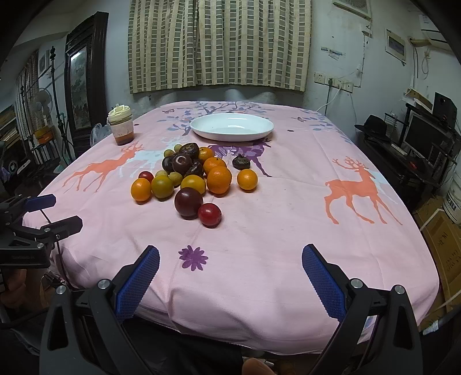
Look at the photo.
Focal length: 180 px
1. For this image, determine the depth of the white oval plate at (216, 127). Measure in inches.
around 21.9 inches
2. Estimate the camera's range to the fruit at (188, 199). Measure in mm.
around 235 millimeters
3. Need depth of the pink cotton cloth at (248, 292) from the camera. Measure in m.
around 0.154 meters
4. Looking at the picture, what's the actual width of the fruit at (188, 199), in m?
around 0.037 meters
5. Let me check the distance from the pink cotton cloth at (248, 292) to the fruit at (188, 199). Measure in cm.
around 14.1 centimeters
